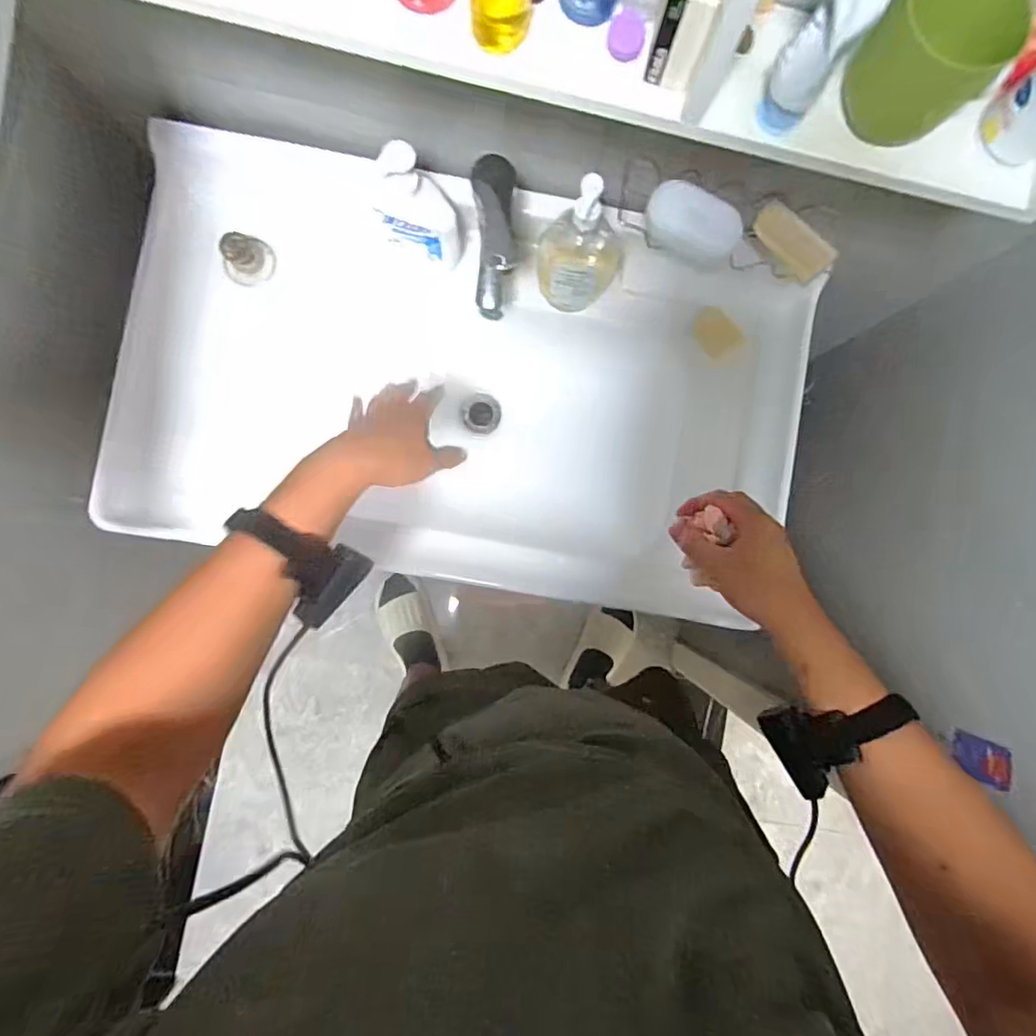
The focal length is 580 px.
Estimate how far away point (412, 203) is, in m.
0.631
